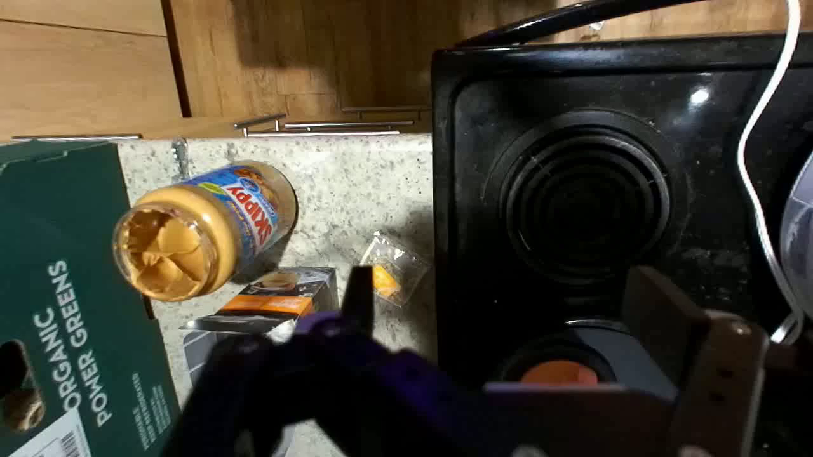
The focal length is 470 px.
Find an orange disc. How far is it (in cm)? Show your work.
Pixel: (558, 372)
Opposite edges: (524, 373), (594, 372)
Apparent span = √((594 − 524)² + (373 − 372)²) = 70 px
Actual span ≈ 4.8 cm
Distance from the camera = focal length × actual span ÷ apparent span = 470 × 4.8 ÷ 70 = 32.2 cm
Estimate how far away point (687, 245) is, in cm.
44.7
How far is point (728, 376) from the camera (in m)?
0.090
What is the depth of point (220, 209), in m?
0.404
